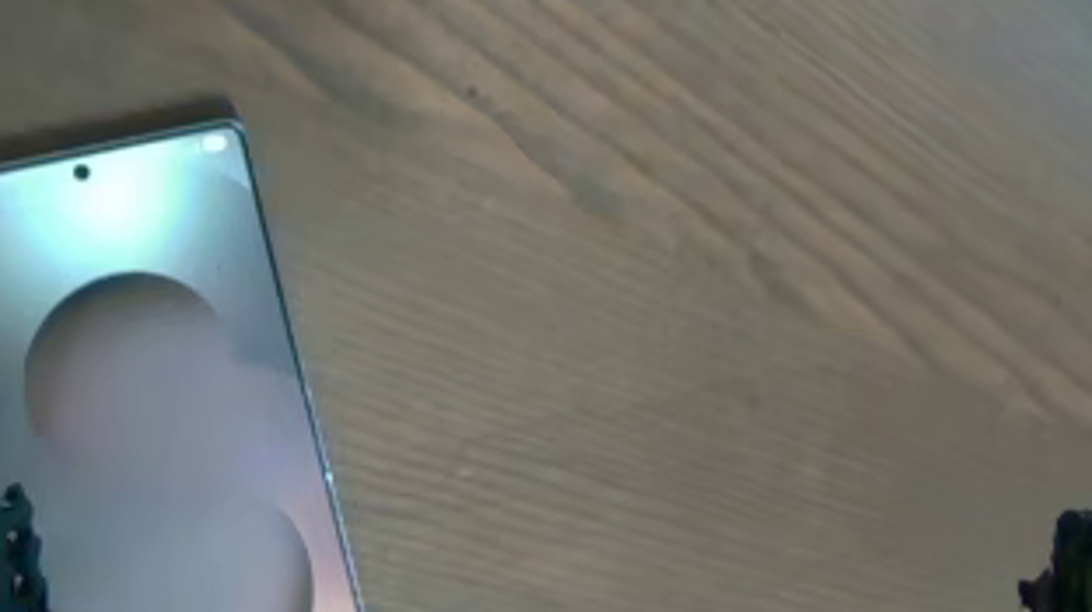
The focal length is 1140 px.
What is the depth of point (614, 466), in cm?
34.2
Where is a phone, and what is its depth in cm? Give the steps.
Location: (85, 264)
Edge pixels: (35, 511), (320, 439)
Size in pixels = √((320 - 35)² + (511 - 439)²) = 294 px
Actual size ≈ 6.4 cm
Distance = focal length · actual size / size in pixels = 1140 · 6.4 / 294 = 24.8 cm
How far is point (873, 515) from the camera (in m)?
0.42
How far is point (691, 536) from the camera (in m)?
0.36
